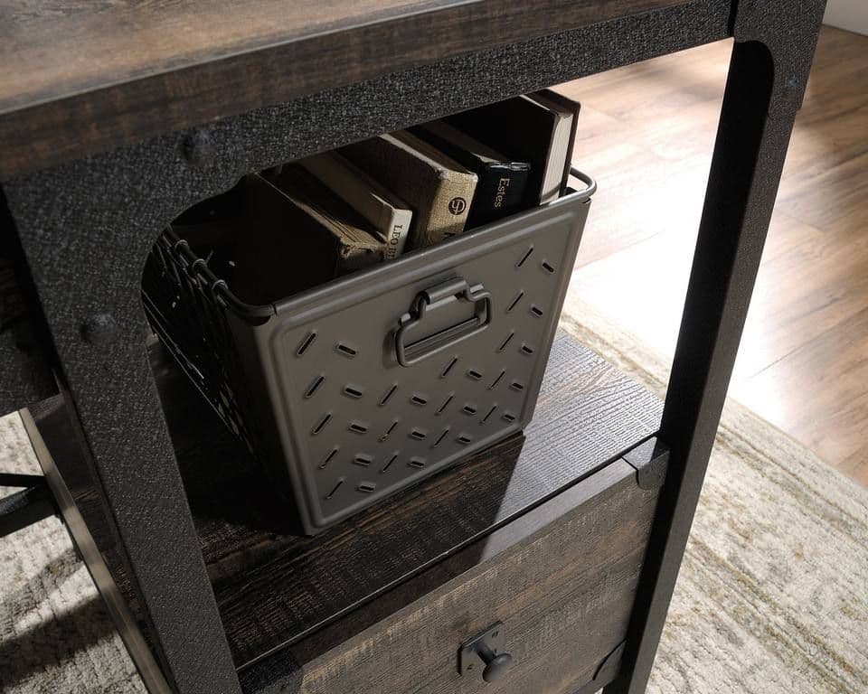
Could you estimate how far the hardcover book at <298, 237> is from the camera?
About 109.5 cm.

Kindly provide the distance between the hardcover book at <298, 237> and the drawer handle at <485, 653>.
About 43.2 cm.

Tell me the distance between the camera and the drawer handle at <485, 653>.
About 122.7 cm.

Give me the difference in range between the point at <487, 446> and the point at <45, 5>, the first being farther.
About 44.1 cm.

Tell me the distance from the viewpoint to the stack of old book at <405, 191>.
About 108.2 cm.

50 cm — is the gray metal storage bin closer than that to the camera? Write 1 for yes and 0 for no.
0

